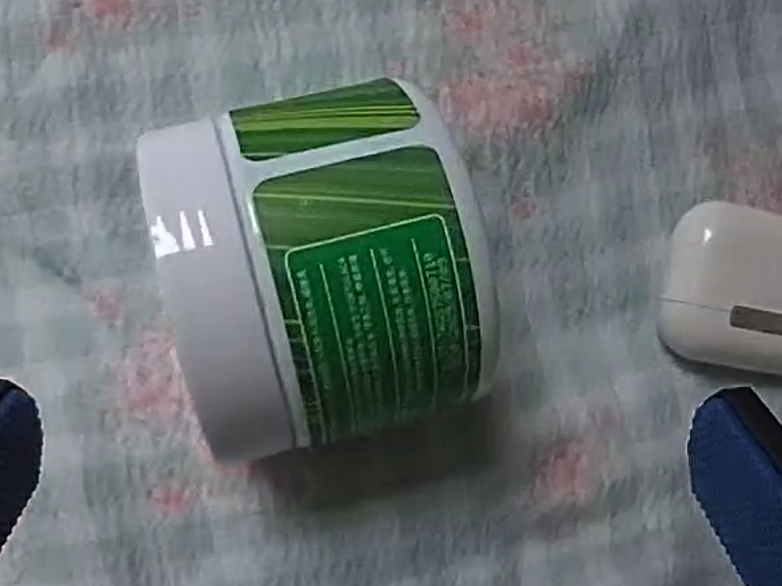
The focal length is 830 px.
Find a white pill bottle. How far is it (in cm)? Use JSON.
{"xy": [319, 240], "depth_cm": 13.1}
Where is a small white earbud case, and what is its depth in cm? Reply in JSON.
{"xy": [750, 294], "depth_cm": 19.4}
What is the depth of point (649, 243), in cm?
20.1
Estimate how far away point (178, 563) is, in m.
0.170
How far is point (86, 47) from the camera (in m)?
0.182
